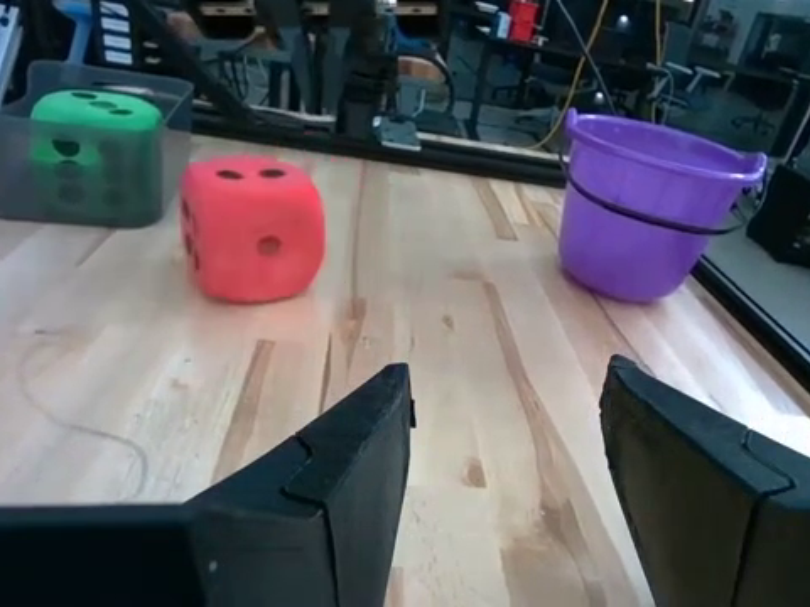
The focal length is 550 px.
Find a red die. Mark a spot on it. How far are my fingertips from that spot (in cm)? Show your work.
Where the fingertips would meet: at (513, 391), depth ≈ 10.9 cm
Red die: at (250, 196), depth ≈ 34.5 cm
Ahead = object depth − fingertip depth = 34.5 − 10.9 = 23.6 cm
Right of the fingertips ≈ -14.3 cm
Down from the fingertips ≈ -8.3 cm
Straight-line distance = √(ahead² + right² + down²) = √(23.6² + (-14.3)² + (-8.3)²) = 28.8 cm
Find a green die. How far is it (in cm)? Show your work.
Pixel: (97, 161)
Opposite edges: (96, 91), (96, 223)
Apparent size = 223 − 91 = 132 px
Real size ≈ 10.2 cm
Distance from the camera = focal length × real size ÷ apparent size = 550 × 10.2 ÷ 132 = 42.5 cm
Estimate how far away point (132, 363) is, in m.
0.31
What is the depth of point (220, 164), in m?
0.38
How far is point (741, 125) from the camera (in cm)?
446.8
